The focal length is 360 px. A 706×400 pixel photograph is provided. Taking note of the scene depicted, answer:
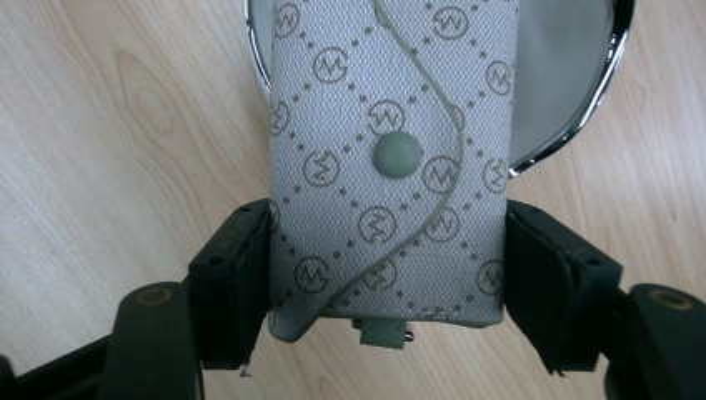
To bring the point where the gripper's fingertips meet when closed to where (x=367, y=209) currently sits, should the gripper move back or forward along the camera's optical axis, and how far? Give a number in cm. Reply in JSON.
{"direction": "back", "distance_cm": 3.0}

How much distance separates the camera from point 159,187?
7.51 inches

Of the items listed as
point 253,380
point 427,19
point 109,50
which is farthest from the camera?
point 253,380

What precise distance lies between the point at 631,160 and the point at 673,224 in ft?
0.218

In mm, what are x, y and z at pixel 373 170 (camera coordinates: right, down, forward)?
(5, -7, 82)

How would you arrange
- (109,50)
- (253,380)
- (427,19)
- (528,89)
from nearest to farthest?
(427,19)
(528,89)
(109,50)
(253,380)

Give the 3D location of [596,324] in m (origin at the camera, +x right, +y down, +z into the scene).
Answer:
(0.046, 0.023, 0.067)

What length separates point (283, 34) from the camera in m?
0.082

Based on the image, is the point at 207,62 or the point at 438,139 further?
the point at 207,62

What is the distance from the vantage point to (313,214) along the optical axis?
0.274 feet

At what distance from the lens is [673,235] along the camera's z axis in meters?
0.274

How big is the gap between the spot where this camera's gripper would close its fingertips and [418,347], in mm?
160

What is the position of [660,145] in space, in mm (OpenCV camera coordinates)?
(222, -39, 259)

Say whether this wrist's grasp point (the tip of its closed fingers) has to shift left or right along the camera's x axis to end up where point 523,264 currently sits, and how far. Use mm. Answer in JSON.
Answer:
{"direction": "right", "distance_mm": 30}

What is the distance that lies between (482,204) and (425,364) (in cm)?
19.4

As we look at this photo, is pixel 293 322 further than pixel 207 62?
No

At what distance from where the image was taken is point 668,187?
0.873 ft

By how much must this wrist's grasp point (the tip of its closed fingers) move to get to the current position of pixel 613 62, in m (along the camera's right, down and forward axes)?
(0.075, -0.051, 0.003)

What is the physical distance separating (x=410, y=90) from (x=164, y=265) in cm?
17.4

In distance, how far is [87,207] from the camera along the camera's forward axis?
185mm

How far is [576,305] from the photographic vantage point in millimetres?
66

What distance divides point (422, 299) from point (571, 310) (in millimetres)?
30

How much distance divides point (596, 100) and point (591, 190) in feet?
0.529

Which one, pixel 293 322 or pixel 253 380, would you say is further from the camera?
pixel 253 380

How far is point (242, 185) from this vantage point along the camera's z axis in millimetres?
200

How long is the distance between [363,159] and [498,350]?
23.0 cm

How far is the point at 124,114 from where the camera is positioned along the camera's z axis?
0.182 metres
